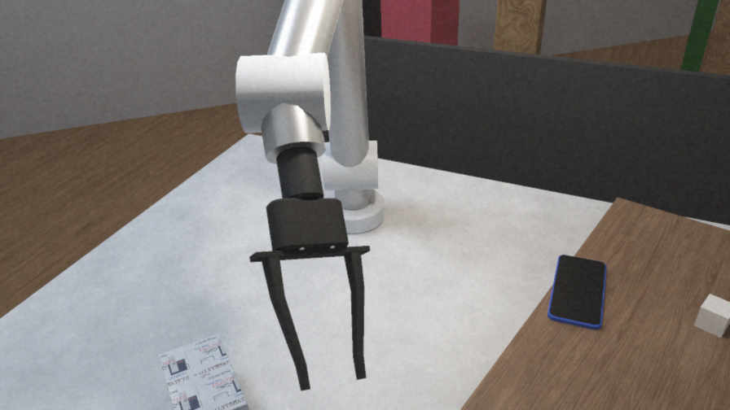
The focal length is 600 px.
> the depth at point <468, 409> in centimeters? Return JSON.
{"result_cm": 71.5}
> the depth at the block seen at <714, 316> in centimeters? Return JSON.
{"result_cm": 78.7}
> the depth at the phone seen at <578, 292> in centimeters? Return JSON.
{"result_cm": 86.6}
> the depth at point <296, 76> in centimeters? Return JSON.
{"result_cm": 60.7}
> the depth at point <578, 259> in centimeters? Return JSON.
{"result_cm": 92.8}
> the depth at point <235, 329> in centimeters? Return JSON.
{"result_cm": 84.5}
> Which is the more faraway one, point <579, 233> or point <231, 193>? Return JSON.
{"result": "point <231, 193>"}
